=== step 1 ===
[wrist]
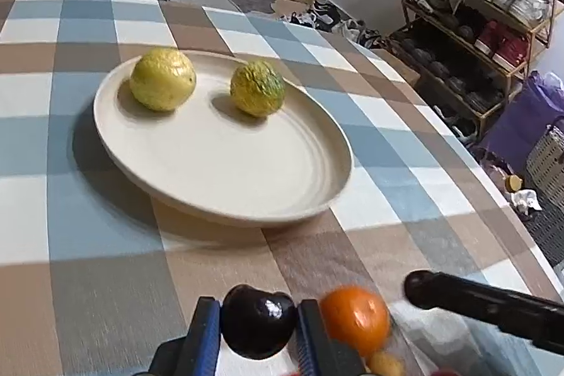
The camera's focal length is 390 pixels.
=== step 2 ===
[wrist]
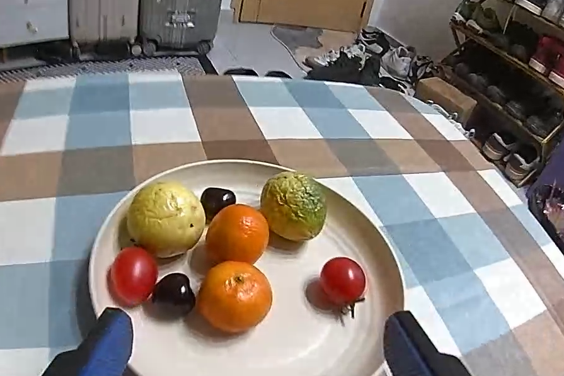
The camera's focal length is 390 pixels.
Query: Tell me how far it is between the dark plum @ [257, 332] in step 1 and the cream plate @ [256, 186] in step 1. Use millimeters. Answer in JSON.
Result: {"answer_mm": 197}
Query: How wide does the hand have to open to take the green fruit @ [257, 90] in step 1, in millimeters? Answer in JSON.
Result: {"answer_mm": 52}
